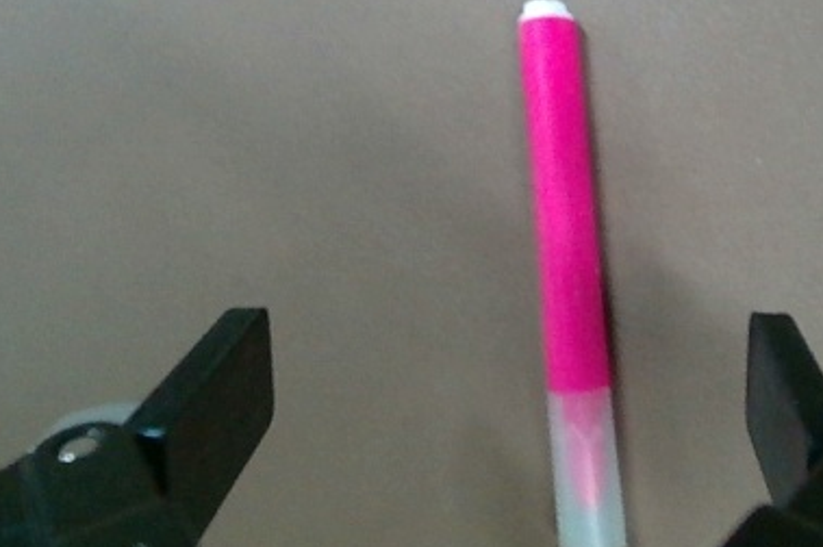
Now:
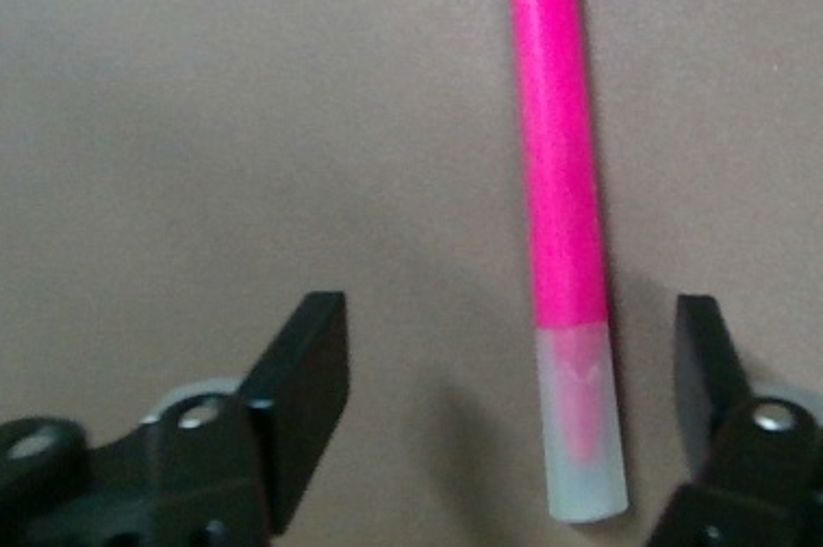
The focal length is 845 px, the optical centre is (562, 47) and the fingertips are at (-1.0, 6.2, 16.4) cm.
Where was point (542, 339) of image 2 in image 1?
[552, 401]
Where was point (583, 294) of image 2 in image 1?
[588, 361]
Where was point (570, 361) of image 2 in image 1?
[577, 423]
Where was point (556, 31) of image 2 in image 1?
[565, 127]
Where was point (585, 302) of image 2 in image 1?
[590, 369]
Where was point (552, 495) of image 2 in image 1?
[563, 537]
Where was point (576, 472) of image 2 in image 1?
[583, 519]
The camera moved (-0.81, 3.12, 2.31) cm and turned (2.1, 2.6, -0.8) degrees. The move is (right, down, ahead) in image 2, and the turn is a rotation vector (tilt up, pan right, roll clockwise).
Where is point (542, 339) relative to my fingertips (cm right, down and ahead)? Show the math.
In image 1: (552, 401)
Lens distortion: small
Without the rotation = (552, 401) rotated by (-2.1, -2.6, 0.8) degrees = (508, 438)
Disparity in y = 438 - 339 = 99 px
Pixels from centre = 438 - 47 = 391 px
Depth = (focal length * move down - pixels from centre * move ahead) / disparity = (845 * 3.12 - 391 * 2.31) / 99 = (2636.4 - 903.21) / 99 = 1733.19 / 99 = 17.5 cm
Right of the camera = (x - centre x) * depth / focal length = (542 - 562) * 17.5 / 845 = -0.4 cm
Down from the camera = (y - centre y) * depth / focal length = (339 - 47) * 17.5 / 845 = 6.0 cm
Offset = (right, down, depth) - fingertips = (-0.4, 6.0, 17.5) - (-1.0, 6.2, 16.4) = (0.6, -0.2, 1.1) cm
Between the fingers? maybe
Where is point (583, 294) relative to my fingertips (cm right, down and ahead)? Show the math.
In image 1: (588, 361)
Lens distortion: small
Without the rotation = (588, 361) rotated by (-2.1, -2.6, 0.8) degrees = (545, 397)
Disparity in y = 397 - 294 = 103 px
Pixels from centre = 397 - 47 = 350 px
Depth = (focal length * move down - pixels from centre * move ahead) / disparity = (845 * 3.12 - 350 * 2.31) / 103 = (2636.4 - 808.5) / 103 = 1827.9 / 103 = 17.7 cm
Right of the camera = (x - centre x) * depth / focal length = (583 - 562) * 17.7 / 845 = 0.4 cm
Down from the camera = (y - centre y) * depth / focal length = (294 - 47) * 17.7 / 845 = 5.2 cm
Offset = (right, down, depth) - fingertips = (0.4, 5.2, 17.7) - (-1.0, 6.2, 16.4) = (1.4, -1.0, 1.3) cm
Between the fingers? maybe
